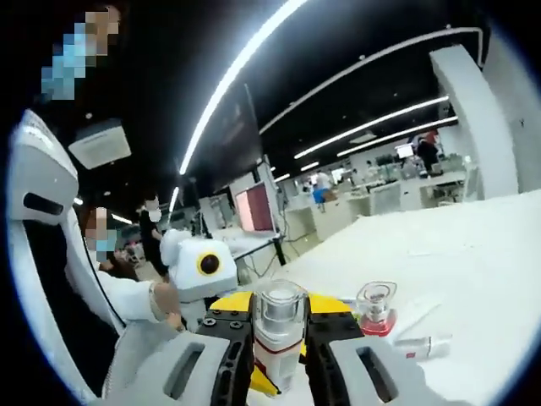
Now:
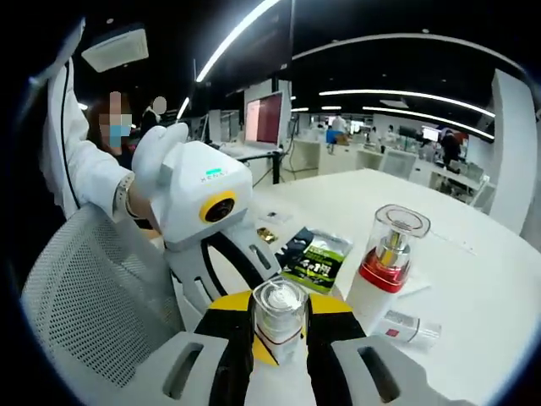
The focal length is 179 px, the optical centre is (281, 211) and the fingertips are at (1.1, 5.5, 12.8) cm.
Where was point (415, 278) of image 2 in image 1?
[423, 304]
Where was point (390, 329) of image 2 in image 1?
[407, 353]
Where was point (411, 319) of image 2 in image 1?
[422, 339]
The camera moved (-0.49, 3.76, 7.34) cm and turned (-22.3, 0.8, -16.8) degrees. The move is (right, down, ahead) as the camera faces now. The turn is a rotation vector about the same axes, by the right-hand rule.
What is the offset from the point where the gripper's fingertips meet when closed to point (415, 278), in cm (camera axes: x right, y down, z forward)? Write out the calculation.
In image 1: (423, 304)
Lens distortion: noticeable, but triangulation still works here
Corrected for the turn = (423, 304) rotated by (22.3, -0.8, 16.8) degrees = (381, 257)
Parallax in x = 381 - 415 = -34 px
Pixels from centre = 381 - 281 = 100 px
Depth = (focal length * move right - pixels from centre * move ahead) / parallax = (179 * (-0.49) - 100 * 7.34) / (-34) = (-87.71 - 734) / (-34) = -821.71 / (-34) = 24.2 cm
Right of the camera ~ 24.4 cm
Down from the camera ~ 12.2 cm
From the fingertips = (right, down, depth) - fingertips = (24.4, 12.2, 24.2) - (1.1, 5.5, 12.8) = (23.3, 6.7, 11.4) cm
Is that point where the fingertips would close? no
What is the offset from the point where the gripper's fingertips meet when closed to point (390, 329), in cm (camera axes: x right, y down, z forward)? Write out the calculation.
In image 1: (407, 353)
Lens distortion: too large to triangulate
Estimated depth ~ 15.0 cm
Right of the camera ~ 13.0 cm
Down from the camera ~ 14.1 cm
From the fingertips = (right, down, depth) - fingertips = (13.0, 14.1, 15.0) - (1.1, 5.5, 12.8) = (11.9, 8.6, 2.2) cm
Is that point where the fingertips would close? no
